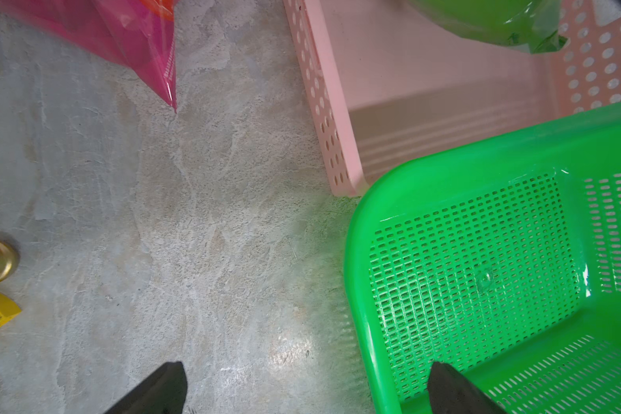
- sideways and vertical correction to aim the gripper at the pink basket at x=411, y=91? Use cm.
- Translate 10.6 cm right and 7.5 cm up.
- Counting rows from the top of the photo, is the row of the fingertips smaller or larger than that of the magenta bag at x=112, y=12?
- The row number is larger for the fingertips.
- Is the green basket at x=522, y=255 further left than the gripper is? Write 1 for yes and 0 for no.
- 0
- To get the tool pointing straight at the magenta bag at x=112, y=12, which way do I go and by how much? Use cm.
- 10.3 cm left and 11.6 cm up in the tool frame.
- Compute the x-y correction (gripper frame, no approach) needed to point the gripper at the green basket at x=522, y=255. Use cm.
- The alignment correction needed for the green basket at x=522, y=255 in the end effector's frame is 24.3 cm right and 8.4 cm down.
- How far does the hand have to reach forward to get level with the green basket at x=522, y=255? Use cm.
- Around 18.9 cm forward.
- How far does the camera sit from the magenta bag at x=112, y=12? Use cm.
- Close to 13.8 cm.
